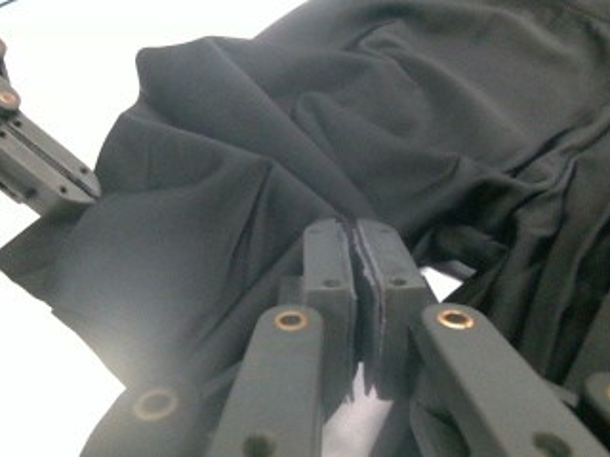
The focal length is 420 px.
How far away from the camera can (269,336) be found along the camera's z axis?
0.066m

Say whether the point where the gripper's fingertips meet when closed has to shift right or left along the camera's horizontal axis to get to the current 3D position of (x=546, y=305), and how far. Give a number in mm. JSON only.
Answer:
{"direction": "right", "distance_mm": 63}

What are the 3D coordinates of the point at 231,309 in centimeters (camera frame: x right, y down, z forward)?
(-2.5, 2.8, 14.2)

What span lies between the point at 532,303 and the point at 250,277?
91 millimetres

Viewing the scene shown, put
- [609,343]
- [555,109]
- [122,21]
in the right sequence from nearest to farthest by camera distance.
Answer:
[609,343]
[555,109]
[122,21]

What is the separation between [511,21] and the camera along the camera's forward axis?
0.218 m

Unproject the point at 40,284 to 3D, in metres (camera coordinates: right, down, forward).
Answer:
(-0.097, 0.021, 0.152)

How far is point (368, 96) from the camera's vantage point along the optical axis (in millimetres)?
188

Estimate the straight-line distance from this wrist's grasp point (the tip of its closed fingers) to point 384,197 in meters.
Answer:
0.041

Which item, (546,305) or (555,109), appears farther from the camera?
(555,109)

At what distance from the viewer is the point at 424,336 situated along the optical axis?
6.8 cm

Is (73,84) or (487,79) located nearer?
(487,79)

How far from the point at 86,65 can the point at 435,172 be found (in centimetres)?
21.6

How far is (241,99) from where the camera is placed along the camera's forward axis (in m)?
0.178

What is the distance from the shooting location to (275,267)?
0.141m

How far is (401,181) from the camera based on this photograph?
0.144 m

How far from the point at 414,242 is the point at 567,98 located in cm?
11.9

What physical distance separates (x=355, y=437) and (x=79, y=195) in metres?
0.135

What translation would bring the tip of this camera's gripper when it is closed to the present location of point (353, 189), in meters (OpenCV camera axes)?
(0.007, -0.021, 0.038)

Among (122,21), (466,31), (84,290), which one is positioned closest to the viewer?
(84,290)

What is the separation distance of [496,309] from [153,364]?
10.1 cm

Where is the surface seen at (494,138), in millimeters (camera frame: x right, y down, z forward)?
(78, -37, 169)

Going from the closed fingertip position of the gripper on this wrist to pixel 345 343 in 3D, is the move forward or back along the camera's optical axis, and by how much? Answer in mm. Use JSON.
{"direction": "back", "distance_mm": 37}

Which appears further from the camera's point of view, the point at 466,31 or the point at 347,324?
the point at 466,31

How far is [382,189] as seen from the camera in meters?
0.148

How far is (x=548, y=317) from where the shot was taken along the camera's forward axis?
0.119 metres

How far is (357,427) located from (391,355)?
53 millimetres
